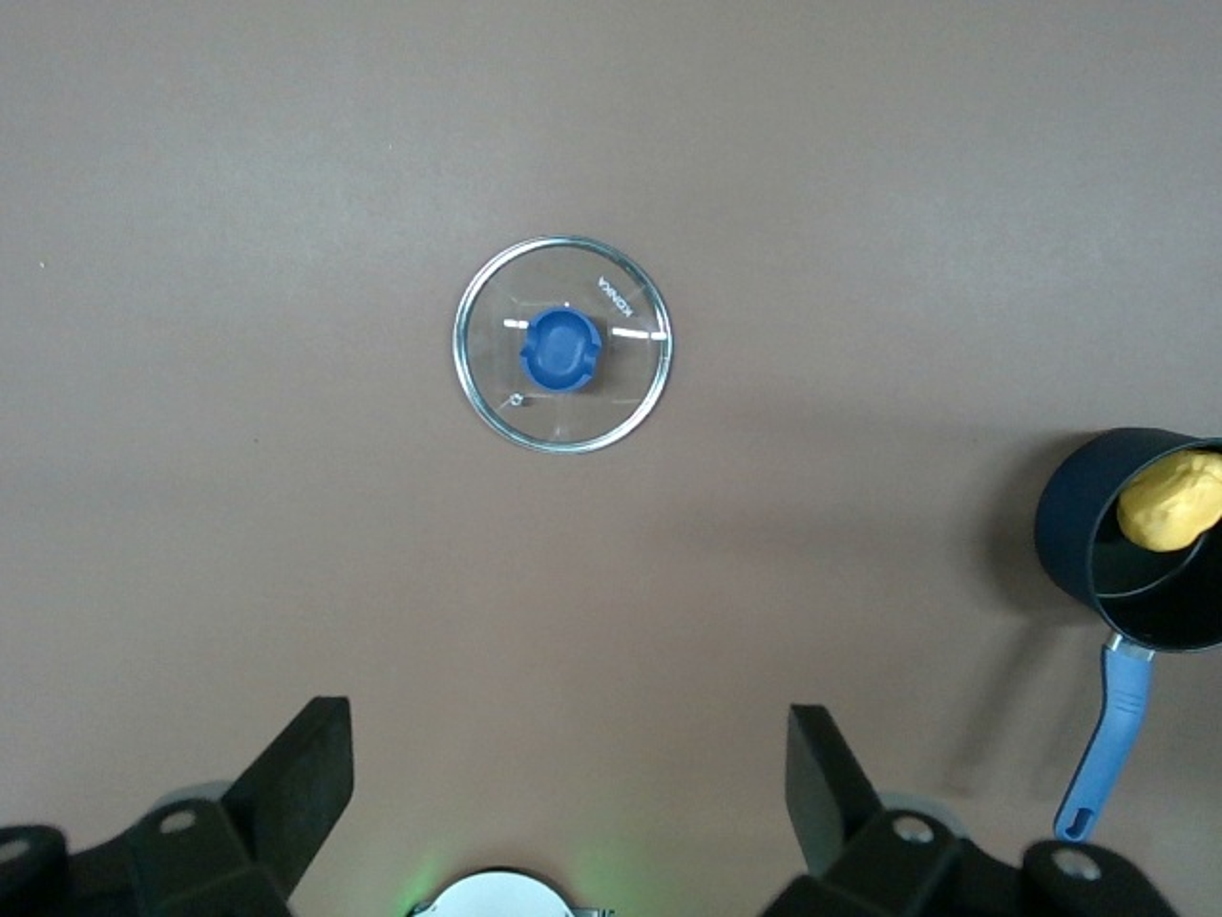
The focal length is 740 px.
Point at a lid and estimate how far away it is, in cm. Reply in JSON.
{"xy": [562, 329], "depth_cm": 52.3}
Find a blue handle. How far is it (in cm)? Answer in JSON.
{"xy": [1127, 663], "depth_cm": 58.0}
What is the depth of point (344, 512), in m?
0.619
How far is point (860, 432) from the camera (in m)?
0.617
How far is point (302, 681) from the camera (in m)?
0.650
